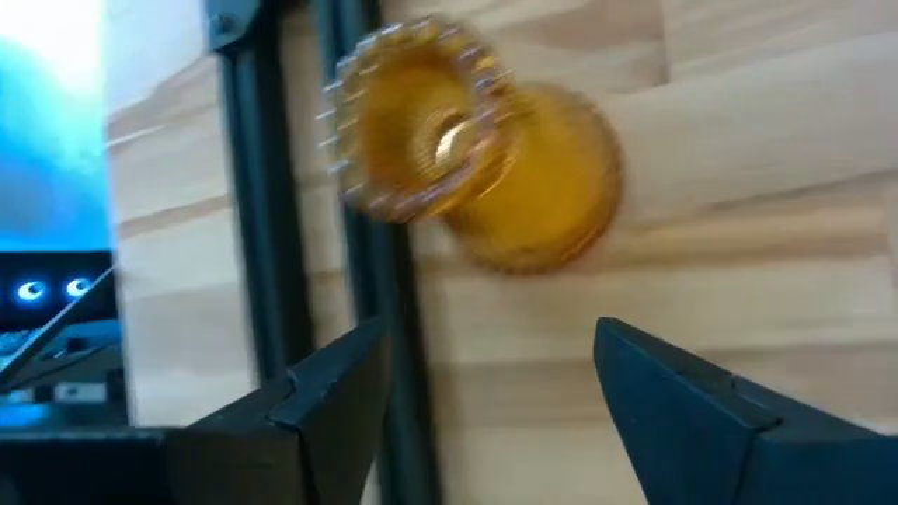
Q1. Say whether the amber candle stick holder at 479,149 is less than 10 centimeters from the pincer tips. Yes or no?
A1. Yes.

